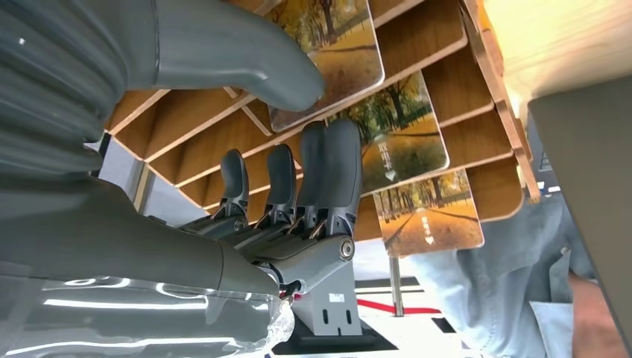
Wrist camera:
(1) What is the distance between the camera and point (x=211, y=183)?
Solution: approx. 20.5 cm
